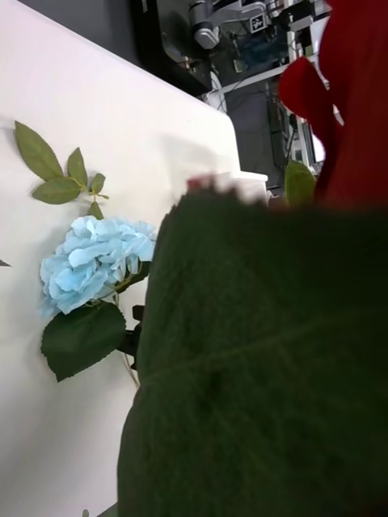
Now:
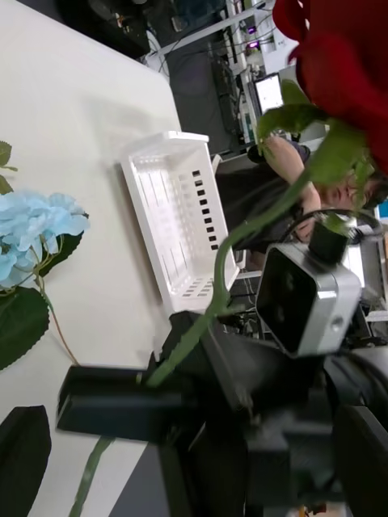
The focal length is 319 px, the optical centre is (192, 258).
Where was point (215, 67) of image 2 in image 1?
[270, 105]
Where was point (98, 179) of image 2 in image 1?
[166, 209]
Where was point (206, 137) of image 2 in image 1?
[265, 177]
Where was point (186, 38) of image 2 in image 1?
[246, 80]
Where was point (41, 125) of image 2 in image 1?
[128, 159]
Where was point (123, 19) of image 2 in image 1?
[191, 62]
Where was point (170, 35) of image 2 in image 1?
[231, 76]
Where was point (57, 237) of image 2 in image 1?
[139, 260]
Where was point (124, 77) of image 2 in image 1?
[197, 118]
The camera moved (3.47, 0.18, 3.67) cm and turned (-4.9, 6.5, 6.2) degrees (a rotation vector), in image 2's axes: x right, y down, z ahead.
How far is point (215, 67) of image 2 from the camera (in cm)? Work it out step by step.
Same point in image 1: (270, 105)
Lens distortion: small
Corrected for the turn = (270, 105) rotated by (4.9, -6.5, -6.2) degrees = (217, 67)
Shift in x = 217 - 215 = 2 px, too small to triangulate
Estimated depth: about 411.3 cm
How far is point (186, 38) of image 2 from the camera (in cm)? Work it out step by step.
Same point in image 1: (246, 80)
Lens distortion: too large to triangulate
Estimated depth: about 246.1 cm
